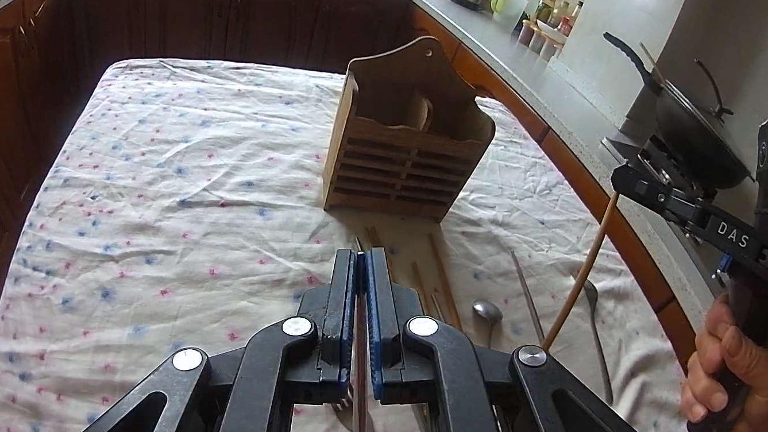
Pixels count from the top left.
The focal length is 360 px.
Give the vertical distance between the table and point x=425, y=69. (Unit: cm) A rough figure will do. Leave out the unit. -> 15
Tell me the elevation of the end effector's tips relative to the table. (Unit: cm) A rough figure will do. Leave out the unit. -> 16
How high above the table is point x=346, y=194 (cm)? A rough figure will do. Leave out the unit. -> 2
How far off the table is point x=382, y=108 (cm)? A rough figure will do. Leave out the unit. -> 10
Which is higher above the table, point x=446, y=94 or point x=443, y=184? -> point x=446, y=94
